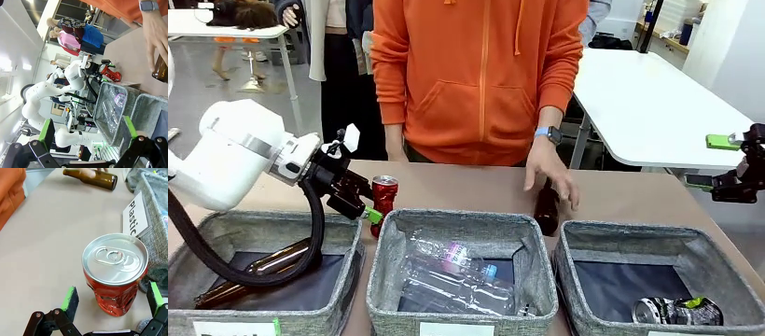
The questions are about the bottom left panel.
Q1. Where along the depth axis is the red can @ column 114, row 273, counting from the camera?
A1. About 8.6cm

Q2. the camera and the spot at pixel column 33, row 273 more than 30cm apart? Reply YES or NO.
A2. NO

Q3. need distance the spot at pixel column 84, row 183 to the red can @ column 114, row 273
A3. About 40.0cm

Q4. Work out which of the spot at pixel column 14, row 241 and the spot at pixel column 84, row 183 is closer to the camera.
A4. The spot at pixel column 14, row 241

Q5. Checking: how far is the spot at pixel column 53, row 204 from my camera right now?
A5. About 32.2cm

